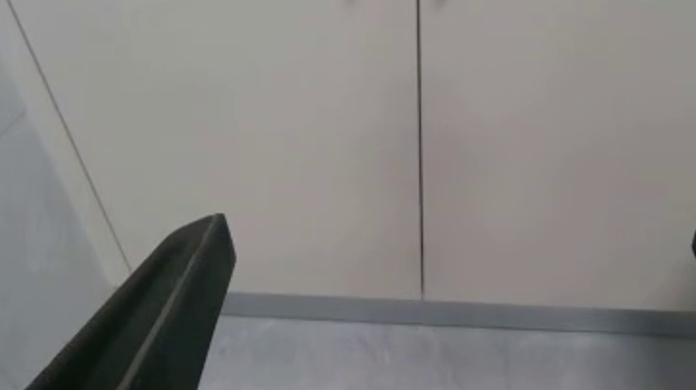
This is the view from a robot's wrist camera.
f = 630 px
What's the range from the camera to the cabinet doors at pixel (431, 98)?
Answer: About 0.661 m.
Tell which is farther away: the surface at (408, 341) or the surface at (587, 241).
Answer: The surface at (408, 341) is further.
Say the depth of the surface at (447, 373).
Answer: It's roughly 0.891 m from the lens.
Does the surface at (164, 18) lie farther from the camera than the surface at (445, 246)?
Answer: no
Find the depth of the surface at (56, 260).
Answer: Close to 0.802 m.
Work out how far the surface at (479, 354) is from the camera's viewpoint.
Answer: I'd estimate 0.916 m.
